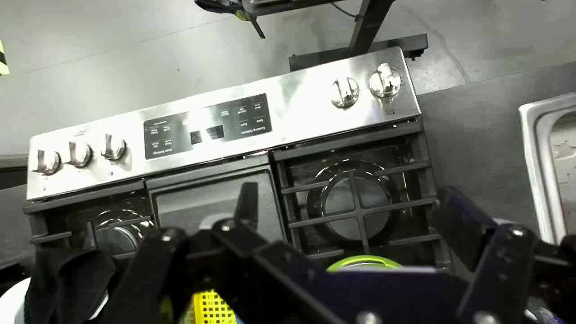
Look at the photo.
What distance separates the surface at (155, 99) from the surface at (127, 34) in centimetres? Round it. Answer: 38
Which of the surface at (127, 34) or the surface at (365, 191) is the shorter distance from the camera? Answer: surface at (365, 191)
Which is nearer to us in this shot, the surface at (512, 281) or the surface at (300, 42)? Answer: surface at (512, 281)
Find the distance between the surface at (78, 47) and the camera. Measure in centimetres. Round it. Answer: 166
